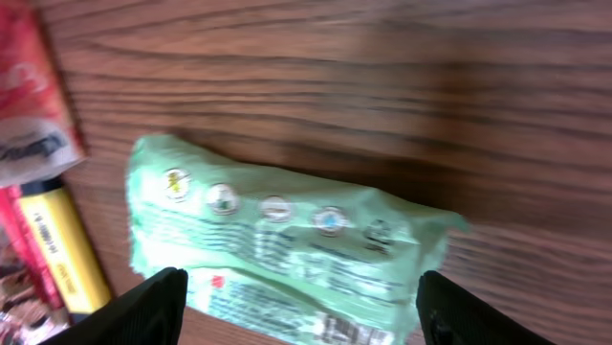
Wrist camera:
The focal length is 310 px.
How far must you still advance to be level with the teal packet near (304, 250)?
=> About 1.5 cm along the axis.
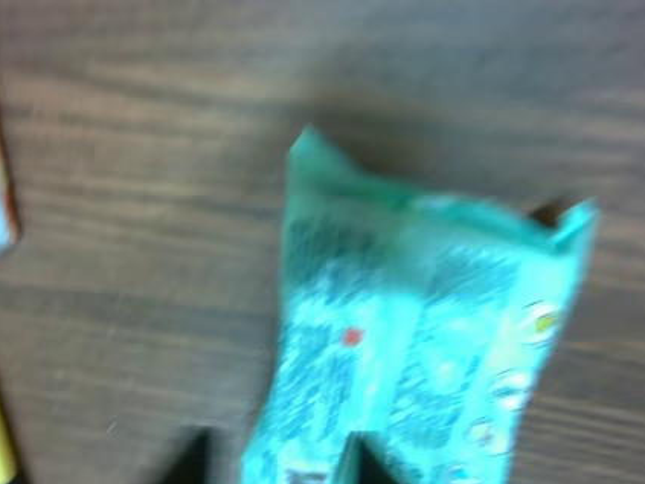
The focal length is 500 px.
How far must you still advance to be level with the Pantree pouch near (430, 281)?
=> About 3.8 cm along the axis.
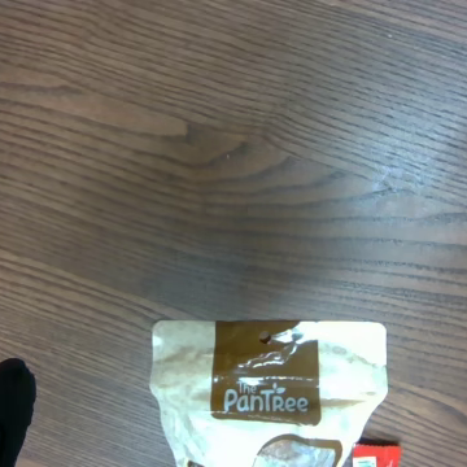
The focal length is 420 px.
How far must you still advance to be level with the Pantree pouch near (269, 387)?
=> About 13.0 cm along the axis.
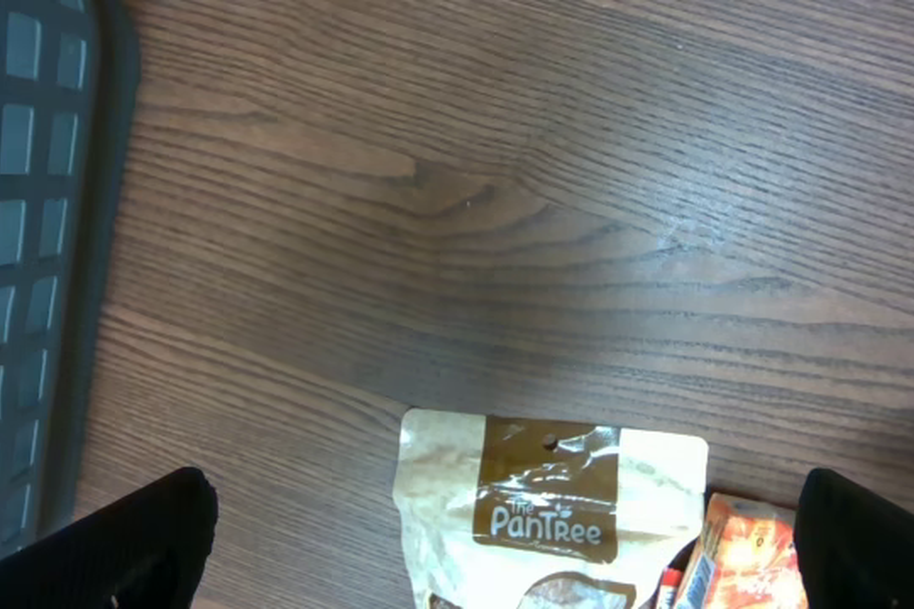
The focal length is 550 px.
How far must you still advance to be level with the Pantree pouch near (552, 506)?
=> About 12.9 cm along the axis.
